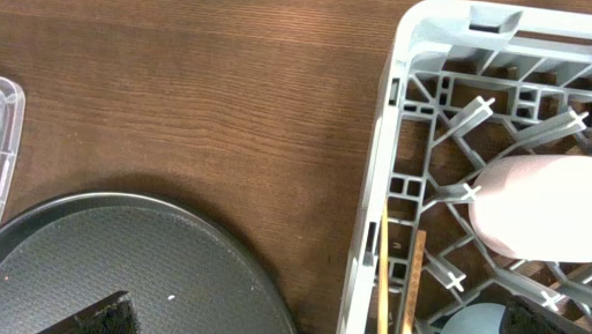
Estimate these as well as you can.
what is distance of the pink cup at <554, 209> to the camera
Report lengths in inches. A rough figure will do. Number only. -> 8
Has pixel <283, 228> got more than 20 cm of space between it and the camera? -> yep
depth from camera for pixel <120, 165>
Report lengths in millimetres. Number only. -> 364
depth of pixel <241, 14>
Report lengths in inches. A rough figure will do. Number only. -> 14
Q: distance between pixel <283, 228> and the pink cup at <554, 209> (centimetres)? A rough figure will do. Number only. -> 21
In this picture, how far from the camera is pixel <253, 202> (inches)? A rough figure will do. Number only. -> 13
